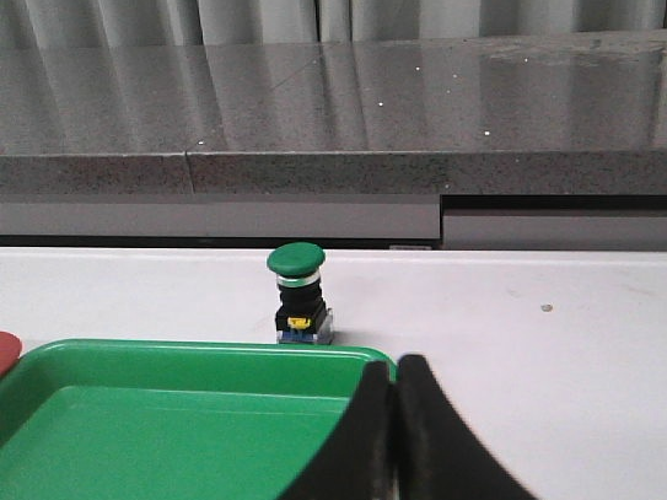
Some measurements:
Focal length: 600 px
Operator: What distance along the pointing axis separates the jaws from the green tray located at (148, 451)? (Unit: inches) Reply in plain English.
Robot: Projected onto the approach axis, the distance from the fingertips to the green tray located at (148, 451) comes to 7.4 inches.
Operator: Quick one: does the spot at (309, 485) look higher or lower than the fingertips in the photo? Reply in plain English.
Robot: In the photo, the spot at (309, 485) appears lower than the fingertips.
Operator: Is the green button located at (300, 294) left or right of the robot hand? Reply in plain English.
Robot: To grasp the green button located at (300, 294), the jaws have to slide left.
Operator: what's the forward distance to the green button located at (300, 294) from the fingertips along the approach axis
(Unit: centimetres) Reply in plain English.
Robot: For the fingertips to be even with the green button located at (300, 294), the arm must advance 26.1 centimetres.
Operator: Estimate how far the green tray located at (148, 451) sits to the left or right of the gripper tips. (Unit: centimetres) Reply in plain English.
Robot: To line the gripper up with the green tray located at (148, 451), it needs to move 14.3 centimetres left.
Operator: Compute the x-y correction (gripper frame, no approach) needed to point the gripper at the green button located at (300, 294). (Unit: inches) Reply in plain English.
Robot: In the tool frame, pointing the fingers straight at the green button located at (300, 294) calls for a shift of 2.5 inches left and 4.0 inches down.
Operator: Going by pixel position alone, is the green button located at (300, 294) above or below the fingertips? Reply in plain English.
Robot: The green button located at (300, 294) appears above the fingertips in the image.
